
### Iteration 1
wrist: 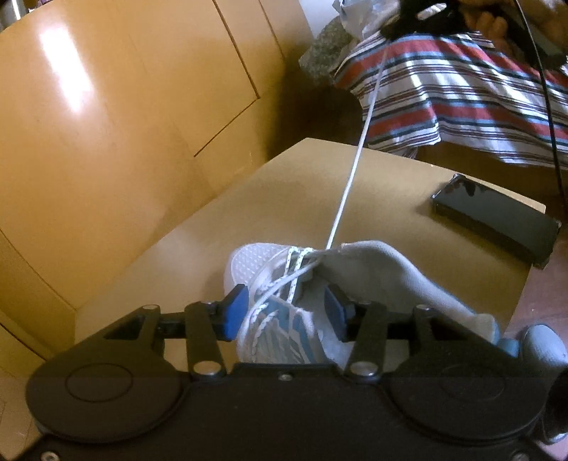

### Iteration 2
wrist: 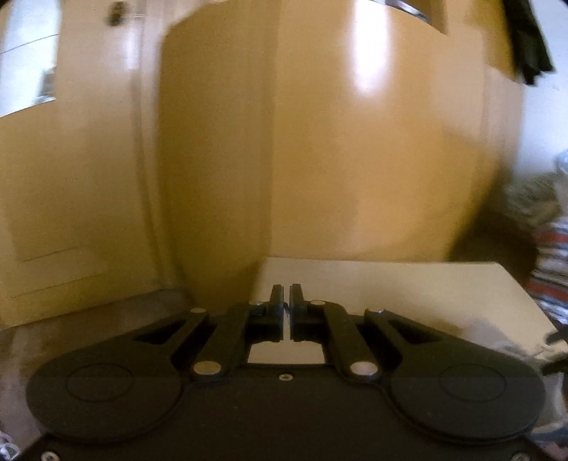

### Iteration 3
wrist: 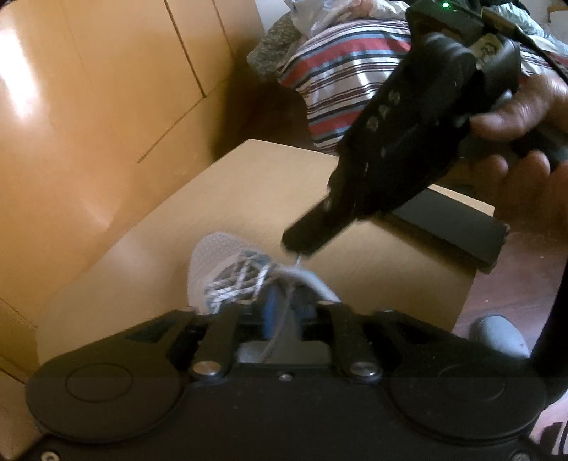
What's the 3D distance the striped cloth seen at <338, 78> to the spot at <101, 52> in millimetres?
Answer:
528 mm
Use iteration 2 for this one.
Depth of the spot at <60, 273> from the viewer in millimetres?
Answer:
635 mm
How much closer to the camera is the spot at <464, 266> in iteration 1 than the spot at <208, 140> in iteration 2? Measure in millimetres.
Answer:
318 mm
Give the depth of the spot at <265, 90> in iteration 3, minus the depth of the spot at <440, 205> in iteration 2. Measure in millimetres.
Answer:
623 mm
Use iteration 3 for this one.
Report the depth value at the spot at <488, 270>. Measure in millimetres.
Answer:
213 mm
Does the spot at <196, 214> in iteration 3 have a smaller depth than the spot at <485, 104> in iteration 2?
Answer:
Yes
